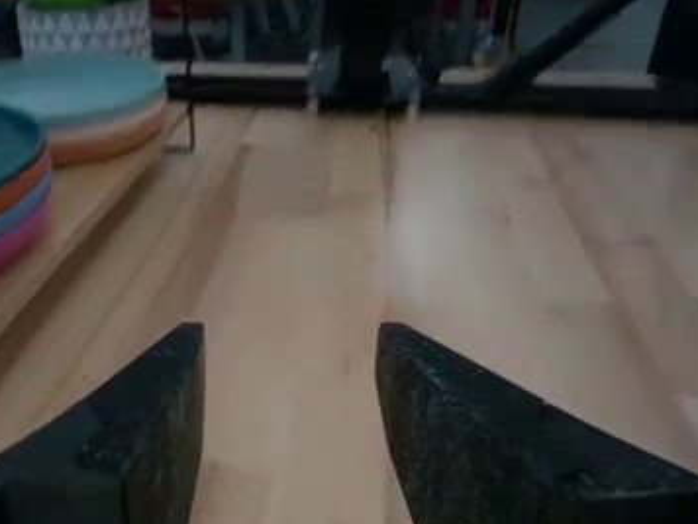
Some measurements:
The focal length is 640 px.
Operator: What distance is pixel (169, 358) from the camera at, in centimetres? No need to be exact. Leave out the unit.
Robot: 9
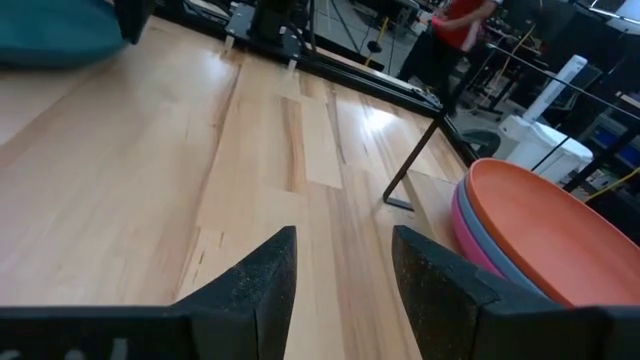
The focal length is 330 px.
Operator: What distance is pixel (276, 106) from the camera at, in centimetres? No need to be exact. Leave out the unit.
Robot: 43
